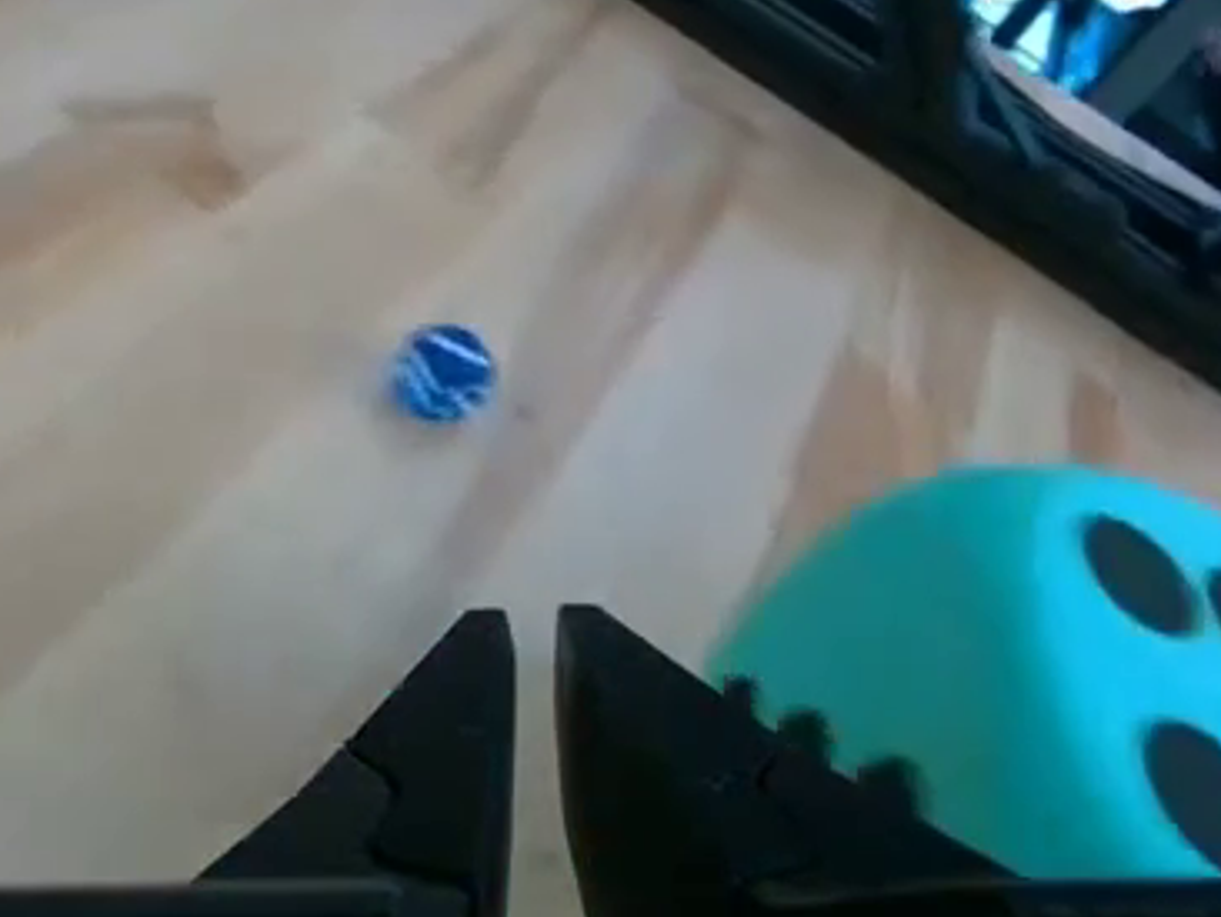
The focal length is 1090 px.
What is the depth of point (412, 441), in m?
0.209
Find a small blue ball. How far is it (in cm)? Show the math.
Position in the image: (442, 375)
Opposite edges: (388, 373), (495, 373)
Apparent size = 495 − 388 = 107 px
True size ≈ 2.1 cm
Depth = focal length × true size / apparent size = 1090 × 2.1 / 107 = 21.4 cm
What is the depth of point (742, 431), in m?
0.250
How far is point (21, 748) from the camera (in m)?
0.147
